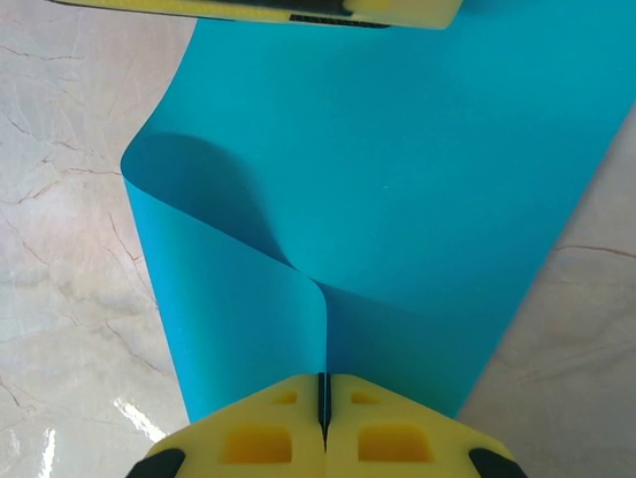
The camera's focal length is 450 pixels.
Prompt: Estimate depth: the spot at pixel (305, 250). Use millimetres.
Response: 98

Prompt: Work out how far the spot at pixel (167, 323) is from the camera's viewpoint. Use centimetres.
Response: 11.8

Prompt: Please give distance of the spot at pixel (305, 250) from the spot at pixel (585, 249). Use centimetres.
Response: 5.3

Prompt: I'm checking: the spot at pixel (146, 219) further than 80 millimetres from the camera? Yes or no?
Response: Yes

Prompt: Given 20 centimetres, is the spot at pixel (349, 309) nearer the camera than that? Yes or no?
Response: Yes

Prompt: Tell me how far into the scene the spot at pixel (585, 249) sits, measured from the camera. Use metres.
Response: 0.075

